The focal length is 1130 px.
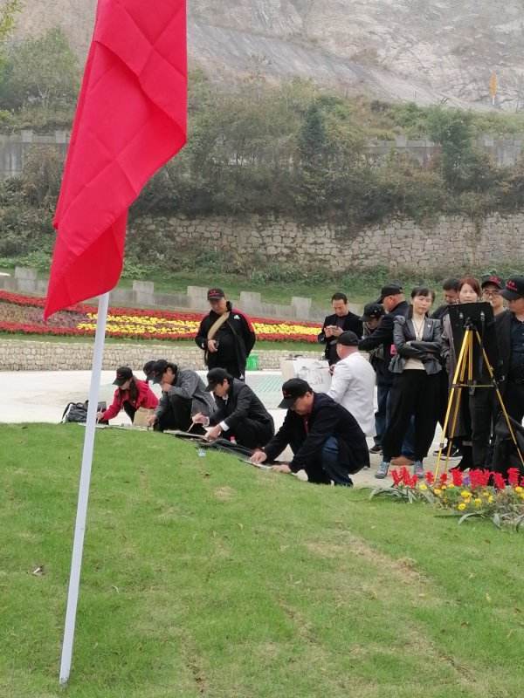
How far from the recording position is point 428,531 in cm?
628

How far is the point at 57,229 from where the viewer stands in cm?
436

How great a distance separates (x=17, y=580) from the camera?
17.4 feet

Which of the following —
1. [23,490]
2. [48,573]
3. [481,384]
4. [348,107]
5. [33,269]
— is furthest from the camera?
[348,107]

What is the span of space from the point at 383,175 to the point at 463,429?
35.7 meters

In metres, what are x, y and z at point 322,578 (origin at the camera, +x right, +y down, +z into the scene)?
(0.29, 1.11, 5.42)

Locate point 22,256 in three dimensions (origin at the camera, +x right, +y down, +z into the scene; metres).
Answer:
(-8.22, -3.19, 38.66)

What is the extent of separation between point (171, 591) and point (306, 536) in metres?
1.04

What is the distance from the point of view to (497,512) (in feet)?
22.1

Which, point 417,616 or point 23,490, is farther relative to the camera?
point 23,490

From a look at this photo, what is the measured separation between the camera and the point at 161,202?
4238cm

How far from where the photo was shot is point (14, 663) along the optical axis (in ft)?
15.1

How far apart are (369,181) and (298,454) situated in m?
36.3

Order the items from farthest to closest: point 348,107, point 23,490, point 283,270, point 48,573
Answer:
point 348,107 → point 283,270 → point 23,490 → point 48,573

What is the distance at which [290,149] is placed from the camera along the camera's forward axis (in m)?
43.2

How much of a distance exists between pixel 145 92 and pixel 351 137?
132 feet

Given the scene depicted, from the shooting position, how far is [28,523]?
6.02 m

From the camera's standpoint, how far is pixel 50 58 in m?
55.8

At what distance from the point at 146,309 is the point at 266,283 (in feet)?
40.3

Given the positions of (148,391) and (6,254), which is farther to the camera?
(6,254)

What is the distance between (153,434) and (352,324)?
2.88 m

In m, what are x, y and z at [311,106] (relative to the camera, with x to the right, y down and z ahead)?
(1.98, -9.75, 45.19)
